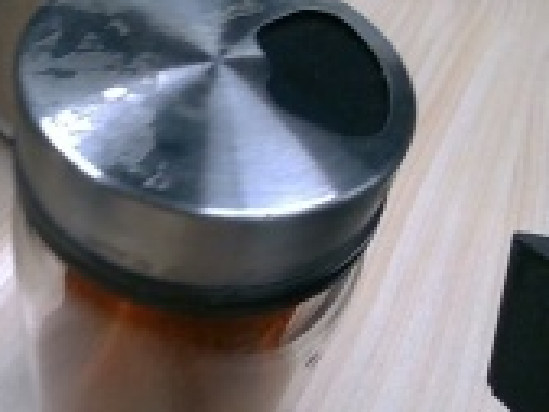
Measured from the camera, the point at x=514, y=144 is 26.6 cm away.
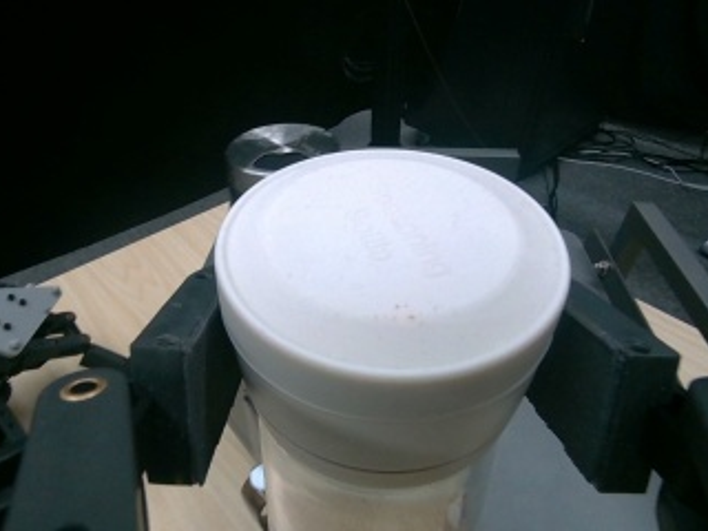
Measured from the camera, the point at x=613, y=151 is 205.9 cm away.
